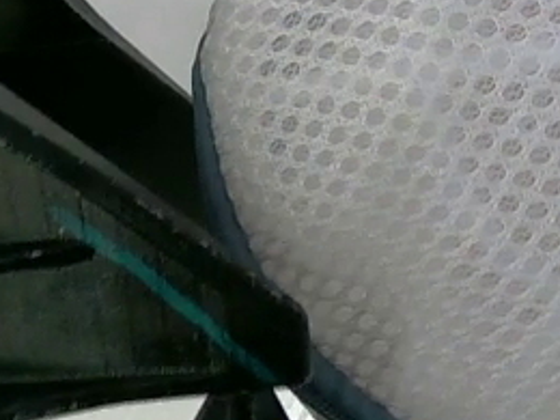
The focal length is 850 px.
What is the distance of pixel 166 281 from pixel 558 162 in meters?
0.06

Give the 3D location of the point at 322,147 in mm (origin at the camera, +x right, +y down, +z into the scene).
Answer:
(7, -10, 140)

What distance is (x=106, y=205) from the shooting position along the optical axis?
11.1cm

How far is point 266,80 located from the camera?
5.66 inches

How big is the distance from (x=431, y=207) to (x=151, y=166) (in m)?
0.07

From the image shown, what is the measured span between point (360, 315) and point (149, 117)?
0.218ft

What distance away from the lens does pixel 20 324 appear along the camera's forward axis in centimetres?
11.6

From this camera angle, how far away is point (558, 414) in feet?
0.45

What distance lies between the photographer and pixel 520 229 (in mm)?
131

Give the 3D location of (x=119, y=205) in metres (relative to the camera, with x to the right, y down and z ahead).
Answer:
(-0.021, 0.000, 0.111)

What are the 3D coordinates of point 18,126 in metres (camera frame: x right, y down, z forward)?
(-0.034, -0.011, 0.108)

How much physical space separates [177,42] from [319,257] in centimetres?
19.2

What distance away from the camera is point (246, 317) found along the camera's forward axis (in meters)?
0.12

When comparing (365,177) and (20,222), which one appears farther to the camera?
(365,177)

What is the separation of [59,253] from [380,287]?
53 millimetres

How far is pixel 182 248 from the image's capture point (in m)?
0.11

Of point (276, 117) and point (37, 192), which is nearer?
point (37, 192)

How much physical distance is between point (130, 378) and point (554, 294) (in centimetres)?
6.6

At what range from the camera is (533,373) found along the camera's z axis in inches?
5.31

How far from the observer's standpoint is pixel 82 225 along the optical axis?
11.2 centimetres
